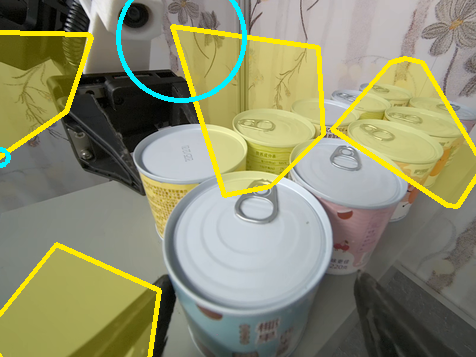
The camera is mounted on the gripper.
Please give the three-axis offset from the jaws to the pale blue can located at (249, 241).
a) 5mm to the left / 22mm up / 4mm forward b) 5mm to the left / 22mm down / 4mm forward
a)
